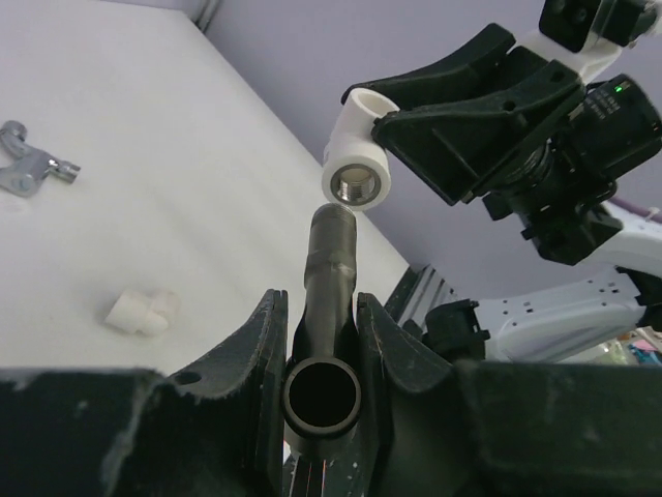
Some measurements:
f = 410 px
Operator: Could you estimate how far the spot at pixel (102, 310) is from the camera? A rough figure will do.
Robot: About 39 cm.
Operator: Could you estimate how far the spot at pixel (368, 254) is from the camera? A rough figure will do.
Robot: About 76 cm.
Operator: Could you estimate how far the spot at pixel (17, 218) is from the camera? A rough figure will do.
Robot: About 39 cm.
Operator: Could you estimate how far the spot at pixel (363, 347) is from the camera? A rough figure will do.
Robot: About 10 cm.
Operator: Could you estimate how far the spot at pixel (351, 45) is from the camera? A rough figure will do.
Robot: About 78 cm.
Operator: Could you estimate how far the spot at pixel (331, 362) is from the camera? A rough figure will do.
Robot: About 10 cm.
